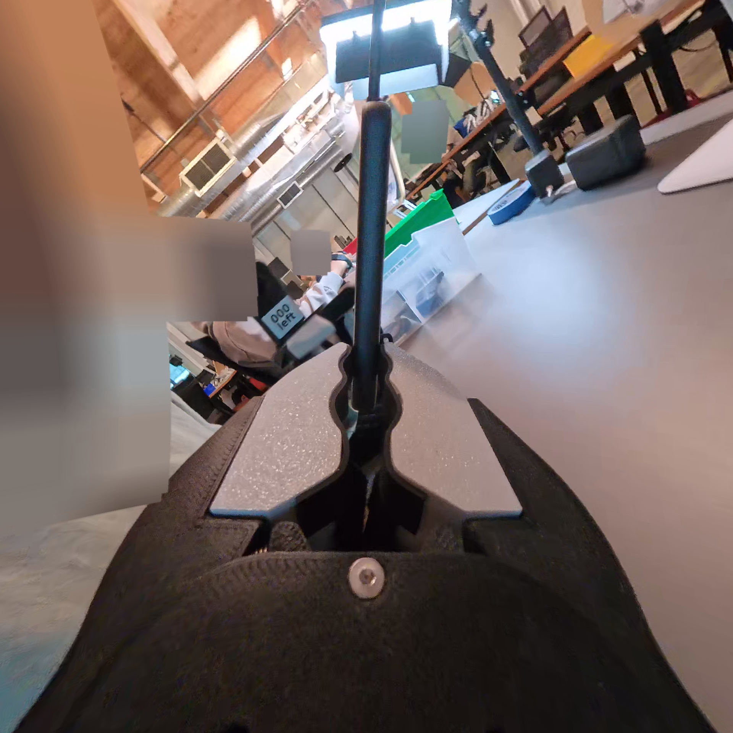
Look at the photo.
Input: Point (335, 320) from point (428, 354), distance? (Unit: mm)
Output: 200
Input: Point (44, 621) from point (703, 509), distance? (Unit: mm)
Output: 313
Input: Point (651, 267) from point (406, 373), distance? (Unit: mm)
Output: 290
Input: how far away is point (428, 354) from the camera in this shot
(Unit: mm)
Output: 431
Input: Work out how far point (335, 320) is from the camera's viewpoint. (Unit: mm)
Output: 268
Input: What distance separates point (44, 621) from the camera? (Unit: mm)
Output: 150
